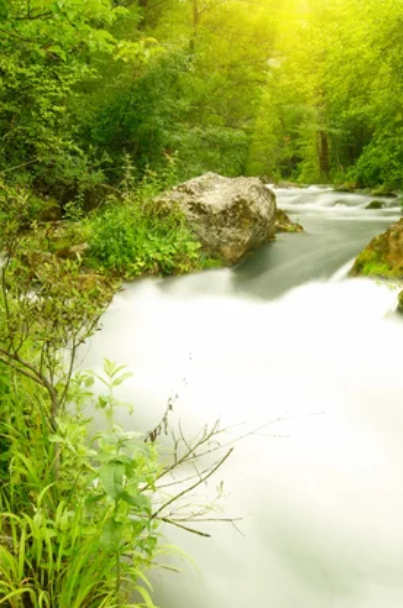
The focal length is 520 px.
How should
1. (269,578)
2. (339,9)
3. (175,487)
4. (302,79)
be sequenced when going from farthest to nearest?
(302,79)
(339,9)
(175,487)
(269,578)

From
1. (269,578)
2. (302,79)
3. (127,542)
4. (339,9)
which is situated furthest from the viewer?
(302,79)

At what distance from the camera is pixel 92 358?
5.96 m

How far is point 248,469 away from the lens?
140 inches

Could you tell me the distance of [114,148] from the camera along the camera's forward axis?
39.7ft

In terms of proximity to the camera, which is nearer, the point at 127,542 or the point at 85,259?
the point at 127,542

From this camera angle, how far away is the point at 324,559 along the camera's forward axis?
110 inches

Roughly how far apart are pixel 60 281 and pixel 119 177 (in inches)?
366

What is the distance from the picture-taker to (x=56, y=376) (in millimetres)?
3779

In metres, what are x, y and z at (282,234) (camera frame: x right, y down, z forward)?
(1.83, -1.53, 11.68)

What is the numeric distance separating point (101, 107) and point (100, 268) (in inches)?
223

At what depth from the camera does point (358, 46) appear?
1228 centimetres

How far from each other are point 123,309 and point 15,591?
5.73m

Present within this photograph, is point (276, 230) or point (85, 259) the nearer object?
point (85, 259)

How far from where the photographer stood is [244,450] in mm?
3790

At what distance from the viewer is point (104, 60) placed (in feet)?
41.2

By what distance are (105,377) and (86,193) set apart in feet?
22.3

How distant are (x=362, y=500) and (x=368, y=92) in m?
16.5

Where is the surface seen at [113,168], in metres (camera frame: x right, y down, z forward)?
(-1.84, -2.80, 11.29)

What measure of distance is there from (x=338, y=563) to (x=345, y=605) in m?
0.29

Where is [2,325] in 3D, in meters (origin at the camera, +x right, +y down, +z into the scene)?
(-1.31, 0.15, 3.49)

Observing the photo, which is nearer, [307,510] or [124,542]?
[124,542]

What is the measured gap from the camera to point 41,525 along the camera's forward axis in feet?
6.78
